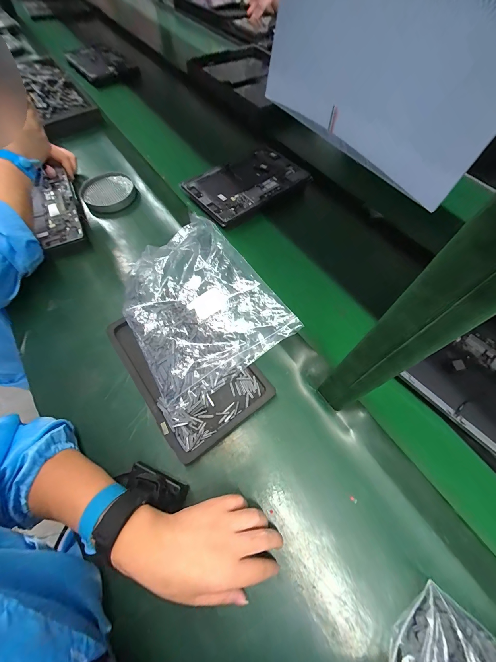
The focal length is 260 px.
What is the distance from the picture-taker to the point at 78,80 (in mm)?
746

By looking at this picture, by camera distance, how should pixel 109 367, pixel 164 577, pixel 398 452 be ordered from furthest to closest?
1. pixel 109 367
2. pixel 398 452
3. pixel 164 577

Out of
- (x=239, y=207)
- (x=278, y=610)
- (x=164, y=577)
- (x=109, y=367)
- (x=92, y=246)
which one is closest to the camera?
(x=164, y=577)

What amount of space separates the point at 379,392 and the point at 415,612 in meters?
0.235

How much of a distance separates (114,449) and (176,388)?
111 mm

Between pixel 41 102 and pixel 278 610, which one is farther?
pixel 41 102

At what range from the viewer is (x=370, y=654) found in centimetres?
27.3

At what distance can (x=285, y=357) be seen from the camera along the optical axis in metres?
0.408

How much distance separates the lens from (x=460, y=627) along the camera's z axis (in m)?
0.274

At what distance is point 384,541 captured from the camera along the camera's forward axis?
31.0cm

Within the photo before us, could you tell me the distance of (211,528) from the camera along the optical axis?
0.878ft

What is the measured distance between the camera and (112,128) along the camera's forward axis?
727mm

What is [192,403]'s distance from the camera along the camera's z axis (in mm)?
371

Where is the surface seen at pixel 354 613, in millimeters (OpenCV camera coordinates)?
(116, 307, 286)

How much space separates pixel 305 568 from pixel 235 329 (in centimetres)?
30.5

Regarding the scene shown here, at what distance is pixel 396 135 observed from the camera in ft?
2.053

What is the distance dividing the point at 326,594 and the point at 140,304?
447 millimetres

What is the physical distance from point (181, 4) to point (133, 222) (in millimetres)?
1259

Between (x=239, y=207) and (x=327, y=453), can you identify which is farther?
(x=239, y=207)

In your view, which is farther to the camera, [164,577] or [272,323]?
[272,323]

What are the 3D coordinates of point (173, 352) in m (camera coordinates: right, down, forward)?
(-0.111, 0.031, 0.389)

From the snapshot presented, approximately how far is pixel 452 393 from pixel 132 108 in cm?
126.2

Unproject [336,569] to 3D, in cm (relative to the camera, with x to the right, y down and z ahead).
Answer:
(10.1, 27.5, 30.3)
